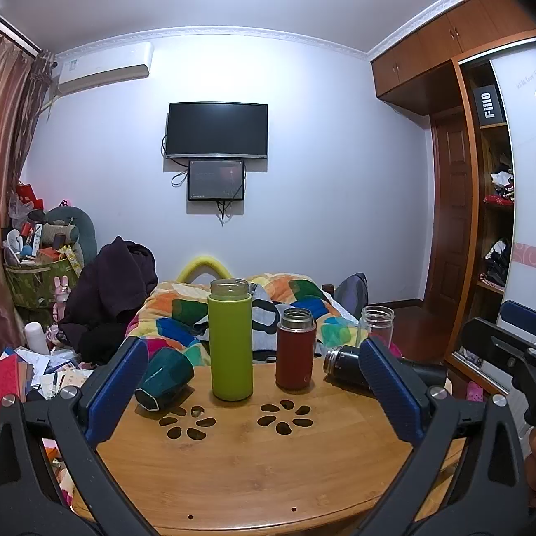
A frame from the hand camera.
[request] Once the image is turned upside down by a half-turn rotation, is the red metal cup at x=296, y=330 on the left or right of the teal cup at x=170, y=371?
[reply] left
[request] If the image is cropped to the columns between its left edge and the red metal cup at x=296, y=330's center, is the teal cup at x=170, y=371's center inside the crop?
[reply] yes
